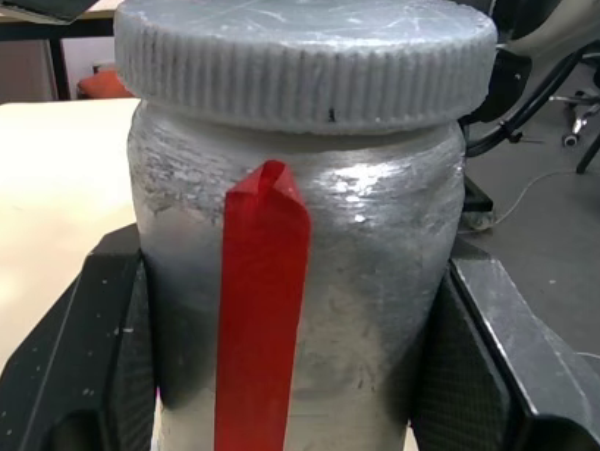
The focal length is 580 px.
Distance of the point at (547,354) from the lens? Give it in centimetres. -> Around 6.6 cm
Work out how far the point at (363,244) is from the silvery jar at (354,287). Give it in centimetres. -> Around 0.5 cm
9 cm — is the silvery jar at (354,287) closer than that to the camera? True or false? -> True
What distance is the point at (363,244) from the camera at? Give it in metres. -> Around 0.065 m
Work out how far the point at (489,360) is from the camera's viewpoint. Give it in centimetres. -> Around 6.6 cm
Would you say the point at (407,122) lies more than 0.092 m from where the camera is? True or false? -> False
